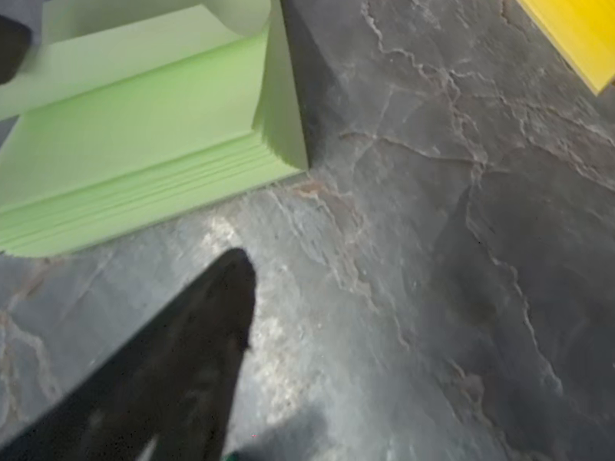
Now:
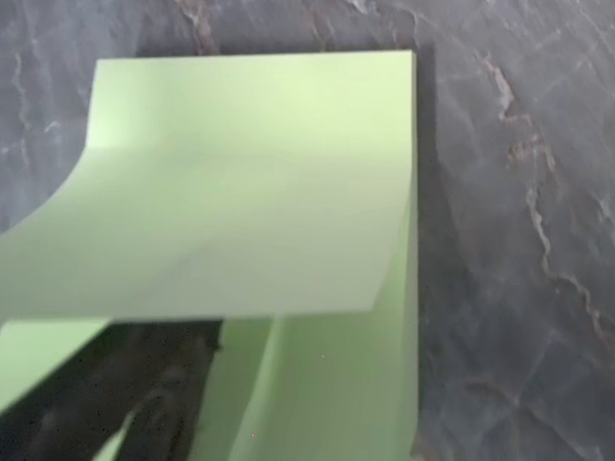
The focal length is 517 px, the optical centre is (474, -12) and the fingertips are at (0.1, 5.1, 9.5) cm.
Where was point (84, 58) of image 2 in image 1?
[36, 17]
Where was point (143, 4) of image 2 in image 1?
out of view
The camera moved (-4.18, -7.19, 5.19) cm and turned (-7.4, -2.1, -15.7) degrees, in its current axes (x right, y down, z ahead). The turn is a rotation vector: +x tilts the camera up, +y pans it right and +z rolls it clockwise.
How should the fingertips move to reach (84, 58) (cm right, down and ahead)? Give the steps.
Match in image 1: (36, 17)
Lens distortion: small
Without the rotation = (36, 17) rotated by (7.4, 2.1, 15.7) degrees = (78, -165)
Shift in y = -165 - 58 = -223 px
Pixels from centre = -165 - (-12) = -153 px
Depth = (focal length · move down - pixels from centre · move ahead) / shift = (517 · (-7.19) - (-153) · 5.19) / (-223) = (-3717.23 - (-794.07)) / (-223) = -2923.16 / (-223) = 13.1 cm
Right of the camera = (x - centre x) · depth / focal length = (84 - 474) · 13.1 / 517 = -9.9 cm
Down from the camera = (y - centre y) · depth / focal length = (58 - (-12)) · 13.1 / 517 = 1.8 cm
From the fingertips = (right, down, depth) - fingertips = (-9.9, 1.8, 13.1) - (0.1, 5.1, 9.5) = (-10.0, -3.3, 3.6) cm
Between the fingers? no
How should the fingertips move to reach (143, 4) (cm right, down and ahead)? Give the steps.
Match in image 1: out of view, so can't triangulate
Depth by eye ≈ 13.6 cm
Right of the camera = (x - centre x) · depth / focal length = (143 - 474) · 13.6 / 517 = -8.7 cm
Down from the camera = (y - centre y) · depth / focal length = (4 - (-12)) · 13.6 / 517 = 0.4 cm
From the fingertips = (right, down, depth) - fingertips = (-8.7, 0.4, 13.6) - (0.1, 5.1, 9.5) = (-8.8, -4.7, 4.1) cm
Between the fingers? no
